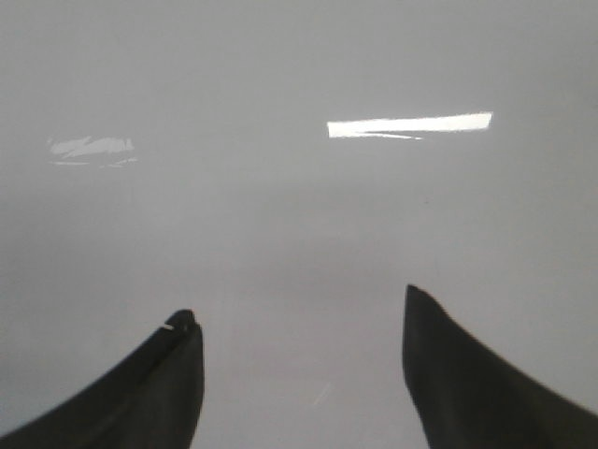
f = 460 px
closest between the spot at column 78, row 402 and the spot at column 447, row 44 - The spot at column 78, row 402.
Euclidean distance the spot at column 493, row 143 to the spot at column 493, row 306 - 13.6cm.
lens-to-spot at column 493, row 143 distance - 37.2cm.
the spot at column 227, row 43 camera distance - 39.5cm.
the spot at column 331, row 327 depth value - 41.3cm.
